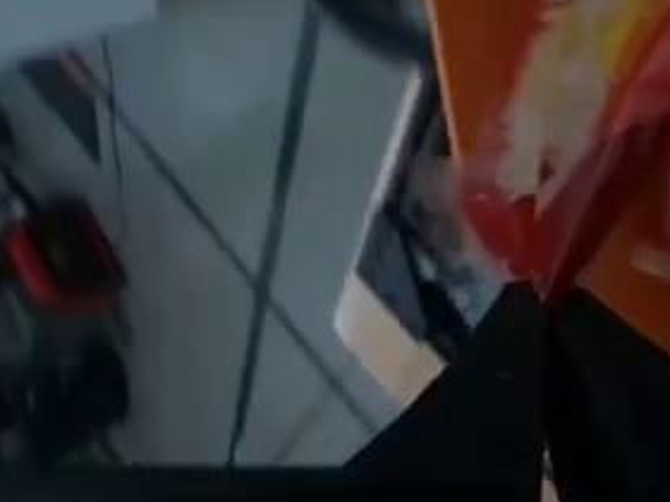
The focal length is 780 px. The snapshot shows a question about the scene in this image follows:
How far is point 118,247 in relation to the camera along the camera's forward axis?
3.89 meters

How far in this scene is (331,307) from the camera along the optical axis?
8.057ft

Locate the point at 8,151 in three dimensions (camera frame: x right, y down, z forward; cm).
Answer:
(-176.7, -56.1, 463.9)

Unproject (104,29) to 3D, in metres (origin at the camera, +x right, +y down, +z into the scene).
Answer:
(-0.685, -0.674, 2.463)

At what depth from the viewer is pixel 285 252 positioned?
2549 mm

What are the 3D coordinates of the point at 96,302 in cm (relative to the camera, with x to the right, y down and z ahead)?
(-107.9, 23.0, 389.7)

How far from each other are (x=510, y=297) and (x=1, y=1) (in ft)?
7.94

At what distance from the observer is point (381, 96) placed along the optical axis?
1806mm

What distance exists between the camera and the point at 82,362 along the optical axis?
4.44 meters

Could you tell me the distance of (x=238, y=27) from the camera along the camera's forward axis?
7.189ft

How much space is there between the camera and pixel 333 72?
192.5cm

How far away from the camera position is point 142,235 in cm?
356.2

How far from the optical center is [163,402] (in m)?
4.35

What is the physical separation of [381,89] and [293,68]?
1.173 ft

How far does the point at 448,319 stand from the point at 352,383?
7.169 feet

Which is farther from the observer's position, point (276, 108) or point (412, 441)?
point (276, 108)

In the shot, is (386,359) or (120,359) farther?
(120,359)

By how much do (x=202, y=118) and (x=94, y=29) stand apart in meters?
0.41

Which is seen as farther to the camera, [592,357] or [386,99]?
[386,99]

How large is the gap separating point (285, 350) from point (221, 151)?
29.56 inches

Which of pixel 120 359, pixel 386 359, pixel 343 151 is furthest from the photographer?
pixel 120 359

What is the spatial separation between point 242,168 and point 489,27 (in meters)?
2.38

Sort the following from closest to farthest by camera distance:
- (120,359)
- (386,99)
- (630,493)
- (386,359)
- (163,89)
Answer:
(630,493) → (386,359) → (386,99) → (163,89) → (120,359)
